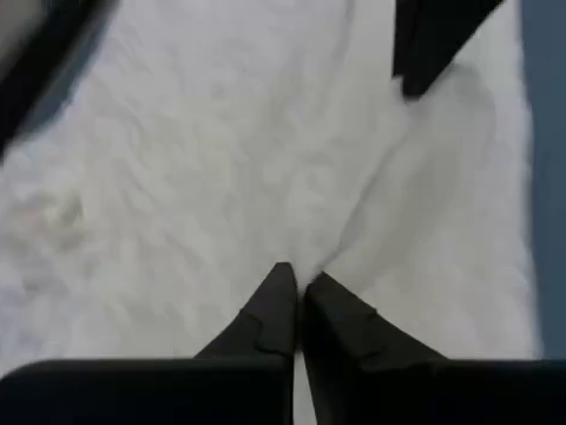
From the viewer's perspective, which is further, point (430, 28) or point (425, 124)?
point (425, 124)

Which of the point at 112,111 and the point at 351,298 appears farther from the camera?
the point at 112,111

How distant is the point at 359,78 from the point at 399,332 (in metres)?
0.24

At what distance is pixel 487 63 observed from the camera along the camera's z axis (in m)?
0.29

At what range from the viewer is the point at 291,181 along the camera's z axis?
0.25 meters

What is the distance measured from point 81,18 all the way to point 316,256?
285 millimetres

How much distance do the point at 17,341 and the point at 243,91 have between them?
21.0cm

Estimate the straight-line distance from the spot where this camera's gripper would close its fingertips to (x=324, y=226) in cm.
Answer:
12.5

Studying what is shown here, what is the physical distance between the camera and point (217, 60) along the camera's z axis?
0.29 meters

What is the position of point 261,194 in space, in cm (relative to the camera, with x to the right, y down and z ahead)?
(-1.4, -1.2, 24.4)

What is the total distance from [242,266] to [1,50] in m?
0.27

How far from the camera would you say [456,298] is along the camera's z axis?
8.40 inches

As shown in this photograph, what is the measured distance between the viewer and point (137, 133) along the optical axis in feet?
0.86

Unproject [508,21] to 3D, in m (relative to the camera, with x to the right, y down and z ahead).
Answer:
(0.176, -0.148, 0.302)

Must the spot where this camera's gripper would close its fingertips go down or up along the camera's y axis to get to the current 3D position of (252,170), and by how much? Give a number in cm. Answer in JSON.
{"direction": "up", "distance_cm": 4.8}

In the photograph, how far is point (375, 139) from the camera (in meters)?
0.26

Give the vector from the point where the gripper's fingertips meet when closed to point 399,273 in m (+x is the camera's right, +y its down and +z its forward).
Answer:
(0.059, 0.014, 0.109)

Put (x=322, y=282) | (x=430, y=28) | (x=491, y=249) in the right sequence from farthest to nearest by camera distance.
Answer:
(x=491, y=249) → (x=430, y=28) → (x=322, y=282)

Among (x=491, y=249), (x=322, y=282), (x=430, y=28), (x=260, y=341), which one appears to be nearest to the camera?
(x=260, y=341)

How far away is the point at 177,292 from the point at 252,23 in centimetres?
21.5

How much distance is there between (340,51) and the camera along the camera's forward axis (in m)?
0.29

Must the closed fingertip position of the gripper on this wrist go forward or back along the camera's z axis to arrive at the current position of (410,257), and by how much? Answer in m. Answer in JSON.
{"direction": "forward", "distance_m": 0.114}

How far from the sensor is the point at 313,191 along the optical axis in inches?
9.56

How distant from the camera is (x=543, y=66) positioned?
29.0 centimetres

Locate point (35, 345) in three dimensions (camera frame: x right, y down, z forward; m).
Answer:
(-0.135, 0.072, 0.201)

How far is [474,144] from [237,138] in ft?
0.52
